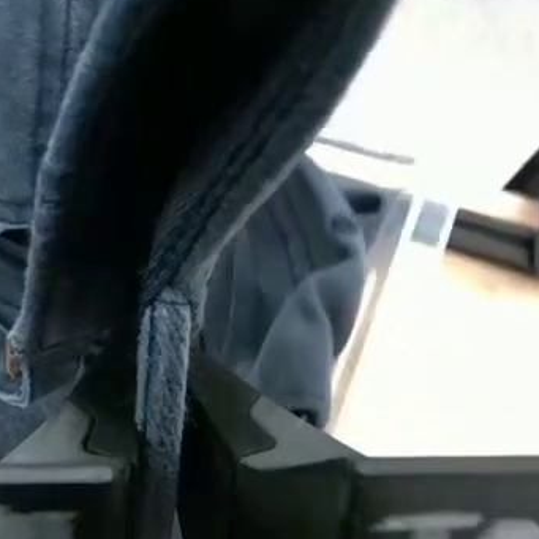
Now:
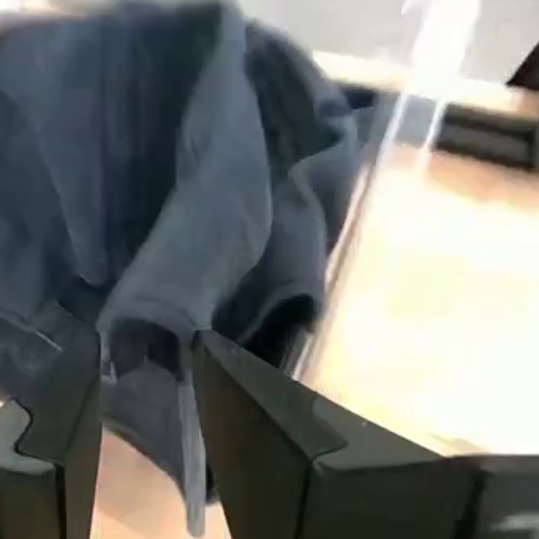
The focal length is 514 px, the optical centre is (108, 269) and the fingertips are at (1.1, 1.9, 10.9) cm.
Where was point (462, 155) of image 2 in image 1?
[468, 257]
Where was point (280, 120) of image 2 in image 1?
[291, 225]
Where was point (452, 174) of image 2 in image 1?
[459, 275]
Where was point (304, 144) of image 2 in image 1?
[315, 253]
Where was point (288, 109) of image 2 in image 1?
[300, 218]
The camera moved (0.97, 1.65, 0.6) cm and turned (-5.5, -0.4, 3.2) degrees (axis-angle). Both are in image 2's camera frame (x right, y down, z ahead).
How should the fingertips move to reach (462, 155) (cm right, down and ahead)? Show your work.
Same point in image 1: (468, 257)
Lens distortion: small
With the camera's turn undone = (468, 257) rotated by (5.5, 0.4, -3.2) degrees = (474, 187)
Shift in y = 187 - 155 = 32 px
Pixels from centre = 187 - 269 = -82 px
Depth = (focal length * move down - pixels from centre * move ahead) / shift = (514 * 1.65 - (-82) * 0.6) / 32 = (848.1 - (-49.2)) / 32 = 897.3 / 32 = 28.0 cm
Right of the camera ≈ 19.6 cm
Down from the camera ≈ -6.3 cm
From the fingertips = (right, down, depth) - fingertips = (19.6, -6.3, 28.0) - (1.1, 1.9, 10.9) = (18.5, -8.2, 17.1) cm
Between the fingers? no
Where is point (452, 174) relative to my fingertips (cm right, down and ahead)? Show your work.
Same point in image 1: (459, 275)
Lens distortion: small
With the camera's turn undone = (459, 275) rotated by (5.5, 0.4, -3.2) degrees = (465, 206)
Shift in y = 206 - 174 = 32 px
Pixels from centre = 206 - 269 = -63 px
Depth = (focal length * move down - pixels from centre * move ahead) / shift = (514 * 1.65 - (-63) * 0.6) / 32 = (848.1 - (-37.8)) / 32 = 885.9 / 32 = 27.7 cm
Right of the camera ≈ 18.8 cm
Down from the camera ≈ -5.2 cm
From the fingertips = (right, down, depth) - fingertips = (18.8, -5.2, 27.7) - (1.1, 1.9, 10.9) = (17.7, -7.1, 16.8) cm
Between the fingers? no
